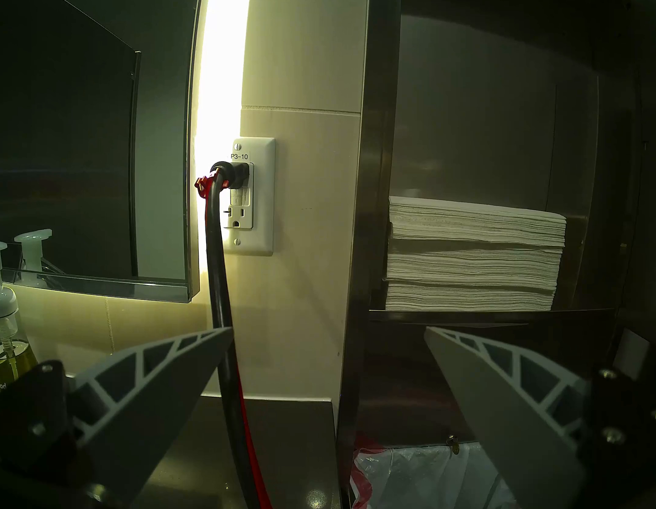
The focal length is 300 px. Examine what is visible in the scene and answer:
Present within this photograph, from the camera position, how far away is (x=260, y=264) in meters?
0.323

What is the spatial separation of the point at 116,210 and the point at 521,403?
31.3 centimetres

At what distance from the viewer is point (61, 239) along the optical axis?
257mm

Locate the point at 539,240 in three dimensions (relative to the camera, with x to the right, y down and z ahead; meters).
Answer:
(0.256, -0.017, 0.333)

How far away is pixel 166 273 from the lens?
0.261 metres

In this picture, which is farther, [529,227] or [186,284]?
[529,227]

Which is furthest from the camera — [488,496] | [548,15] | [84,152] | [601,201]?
[488,496]

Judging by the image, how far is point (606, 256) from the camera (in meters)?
0.342

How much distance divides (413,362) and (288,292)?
0.182m

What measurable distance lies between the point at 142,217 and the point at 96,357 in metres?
0.229

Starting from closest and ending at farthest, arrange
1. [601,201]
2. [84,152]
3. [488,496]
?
[84,152], [601,201], [488,496]

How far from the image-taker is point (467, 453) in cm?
47.4

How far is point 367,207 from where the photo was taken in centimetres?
31.0

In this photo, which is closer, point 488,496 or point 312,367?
point 312,367

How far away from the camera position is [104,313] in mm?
326

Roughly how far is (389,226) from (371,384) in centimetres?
21.2

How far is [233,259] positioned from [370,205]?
0.159 metres

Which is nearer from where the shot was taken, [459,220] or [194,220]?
[194,220]

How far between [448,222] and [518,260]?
10.6 cm

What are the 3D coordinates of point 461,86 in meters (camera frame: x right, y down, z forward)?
(0.140, -0.177, 0.288)

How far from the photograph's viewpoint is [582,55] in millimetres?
285

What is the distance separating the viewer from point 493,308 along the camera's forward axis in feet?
1.150

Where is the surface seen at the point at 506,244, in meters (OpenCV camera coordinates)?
(0.208, -0.012, 0.331)
